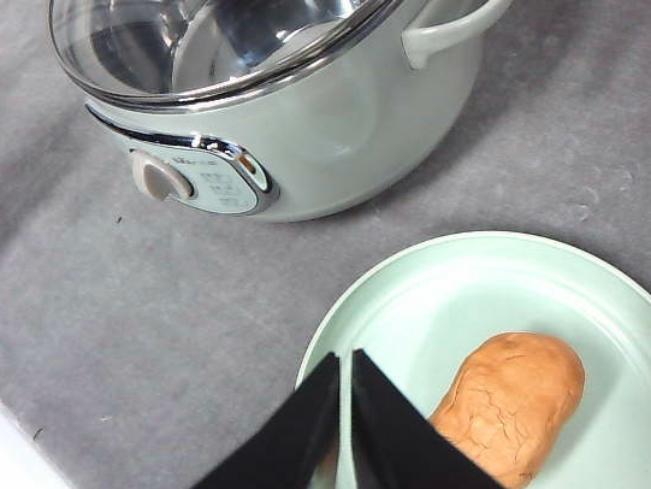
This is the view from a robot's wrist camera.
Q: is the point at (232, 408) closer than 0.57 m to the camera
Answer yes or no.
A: yes
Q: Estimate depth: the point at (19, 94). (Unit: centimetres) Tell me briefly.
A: Looking through the camera, the point at (19, 94) is about 53.6 cm away.
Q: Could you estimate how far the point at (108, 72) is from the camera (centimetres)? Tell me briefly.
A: The range from the camera to the point at (108, 72) is 31.1 cm.
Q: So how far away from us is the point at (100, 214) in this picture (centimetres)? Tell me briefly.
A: Looking through the camera, the point at (100, 214) is about 43.5 cm away.
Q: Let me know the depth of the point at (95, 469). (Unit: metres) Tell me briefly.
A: The camera is separated from the point at (95, 469) by 0.345 m.
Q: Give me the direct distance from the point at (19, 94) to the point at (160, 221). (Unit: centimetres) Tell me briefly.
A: The estimated distance from the point at (160, 221) to the point at (19, 94) is 24.5 cm.
